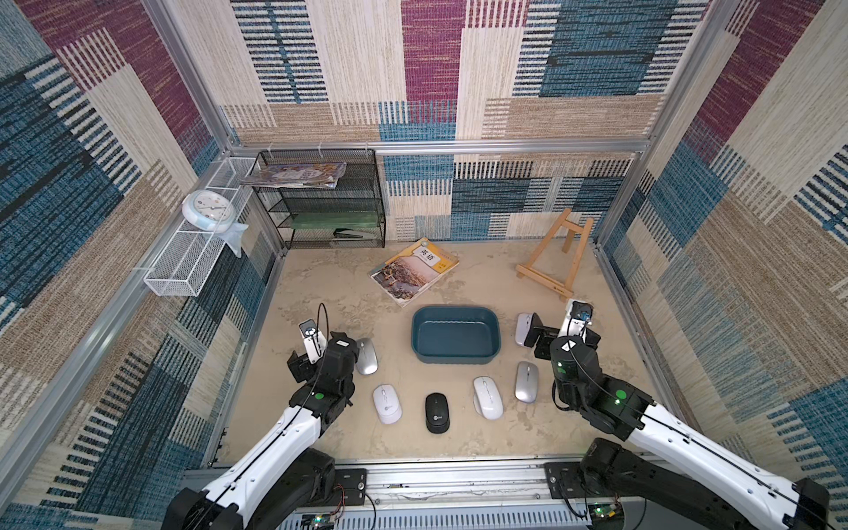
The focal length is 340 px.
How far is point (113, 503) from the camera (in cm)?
59.9
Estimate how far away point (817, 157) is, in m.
0.564
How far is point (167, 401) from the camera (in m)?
0.728
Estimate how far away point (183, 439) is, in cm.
77.3
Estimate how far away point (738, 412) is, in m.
0.727
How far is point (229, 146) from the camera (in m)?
0.920
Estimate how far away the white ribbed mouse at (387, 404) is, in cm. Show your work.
True size ≈ 10.0 cm
Opposite edges: (381, 384), (393, 423)
Size in the image = √((393 − 381)² + (423 − 384)²) = 41 px
Depth = focal length × true size ÷ size in the image = 340 × 10.0 ÷ 41 = 82.9 cm
